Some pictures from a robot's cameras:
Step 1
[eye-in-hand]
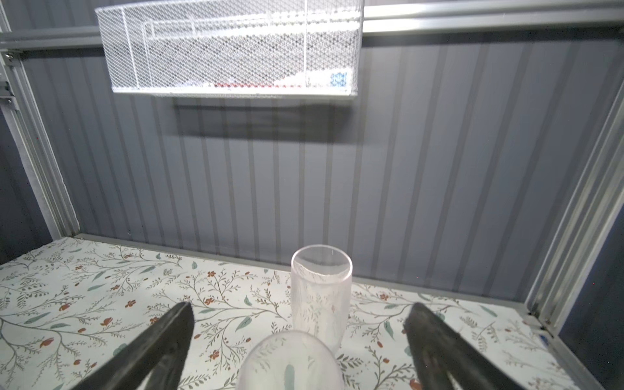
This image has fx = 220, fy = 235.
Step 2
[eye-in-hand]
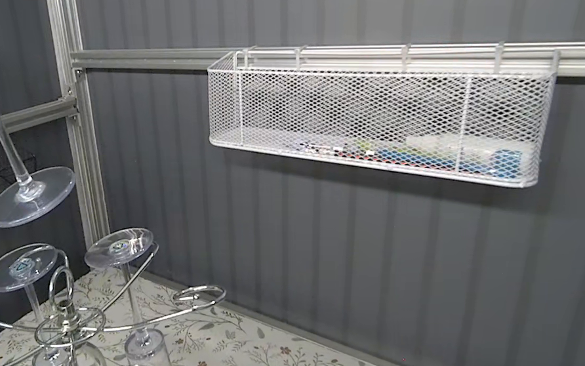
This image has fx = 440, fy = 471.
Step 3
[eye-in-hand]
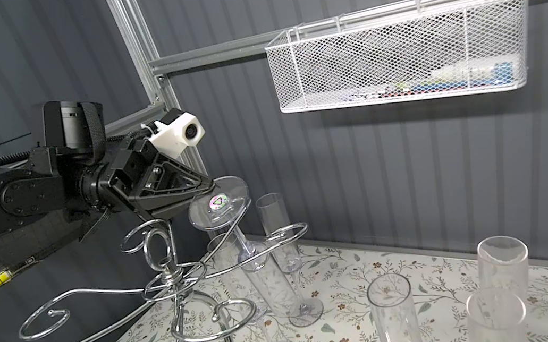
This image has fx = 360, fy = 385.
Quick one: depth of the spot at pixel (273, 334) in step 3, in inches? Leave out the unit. 26.7
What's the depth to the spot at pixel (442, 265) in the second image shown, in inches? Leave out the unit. 28.7
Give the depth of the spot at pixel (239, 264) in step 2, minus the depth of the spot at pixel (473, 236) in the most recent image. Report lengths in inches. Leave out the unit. 8.4
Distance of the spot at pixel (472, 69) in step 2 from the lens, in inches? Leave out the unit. 23.7
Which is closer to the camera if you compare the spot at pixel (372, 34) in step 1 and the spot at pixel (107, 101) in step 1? spot at pixel (372, 34) in step 1
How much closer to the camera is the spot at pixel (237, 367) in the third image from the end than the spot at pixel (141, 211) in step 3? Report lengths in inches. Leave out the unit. 5.2
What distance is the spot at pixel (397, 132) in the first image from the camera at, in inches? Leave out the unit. 15.6
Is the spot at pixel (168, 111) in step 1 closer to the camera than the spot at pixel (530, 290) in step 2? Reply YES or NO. YES
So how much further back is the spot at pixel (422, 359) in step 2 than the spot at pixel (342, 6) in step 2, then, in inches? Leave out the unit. 5.5
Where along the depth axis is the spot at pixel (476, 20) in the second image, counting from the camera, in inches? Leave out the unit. 23.9
